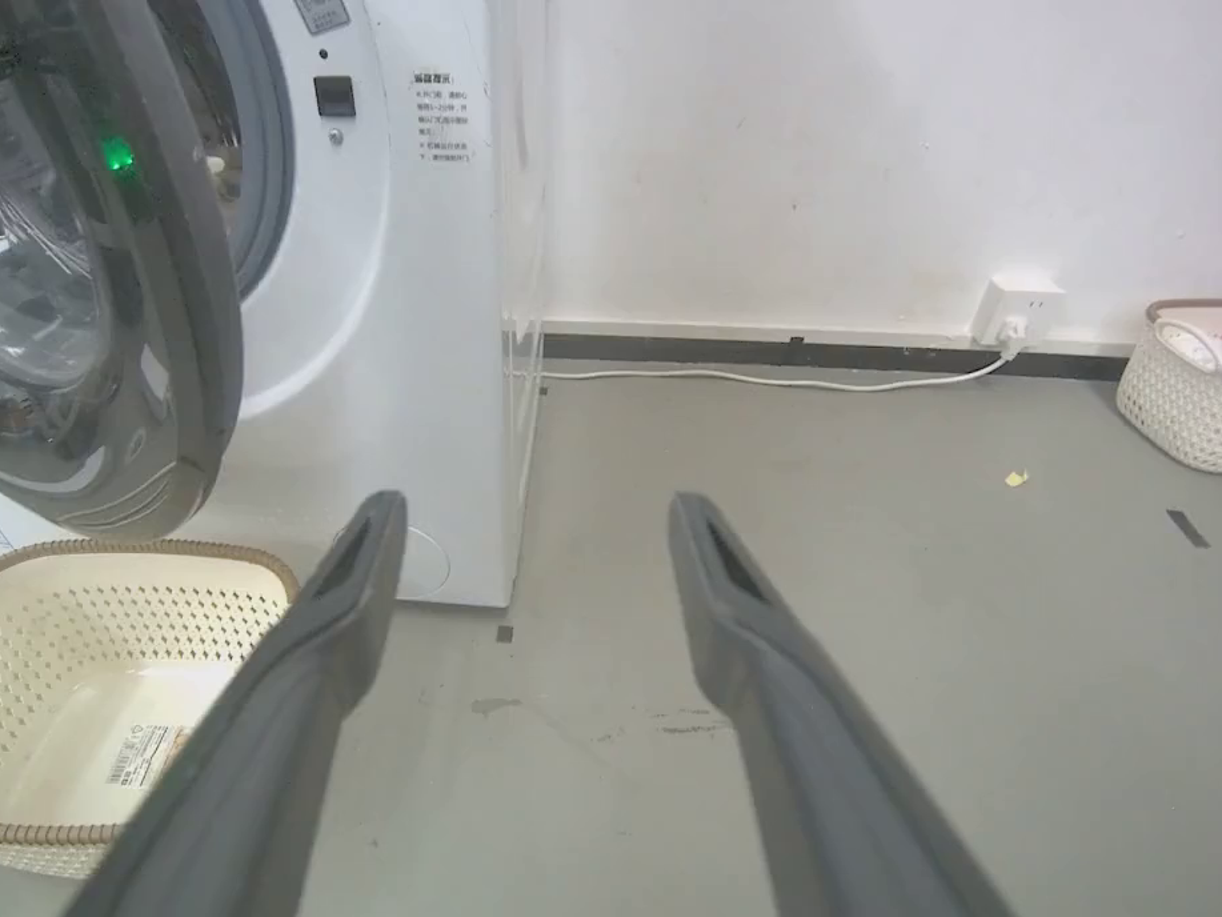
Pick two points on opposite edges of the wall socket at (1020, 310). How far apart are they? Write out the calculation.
Actual size ≈ 12.1 cm
Edges: (977, 310), (1065, 310)
Size in pixels = 1065 - 977 = 88 px
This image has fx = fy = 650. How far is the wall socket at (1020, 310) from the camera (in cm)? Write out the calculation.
Depth = focal length * actual size / size in pixels = 650 * 12.1 / 88 = 89.4 cm
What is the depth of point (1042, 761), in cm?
55.4
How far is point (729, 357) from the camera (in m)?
1.042
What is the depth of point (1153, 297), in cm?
92.0
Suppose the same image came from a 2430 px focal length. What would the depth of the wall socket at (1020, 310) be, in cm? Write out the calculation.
Depth = focal length * actual size / size in pixels = 2430 * 12.1 / 88 = 334.1 cm
